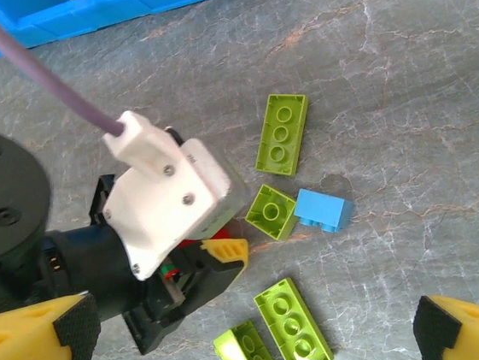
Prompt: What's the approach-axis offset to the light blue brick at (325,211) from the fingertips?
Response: ~124 mm

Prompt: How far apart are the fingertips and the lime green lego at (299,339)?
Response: ~166 mm

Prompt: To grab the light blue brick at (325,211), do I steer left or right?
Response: right

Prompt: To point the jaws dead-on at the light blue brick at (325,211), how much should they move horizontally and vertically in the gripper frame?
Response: right: 47 mm / down: 41 mm

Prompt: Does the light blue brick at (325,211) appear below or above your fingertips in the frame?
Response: above

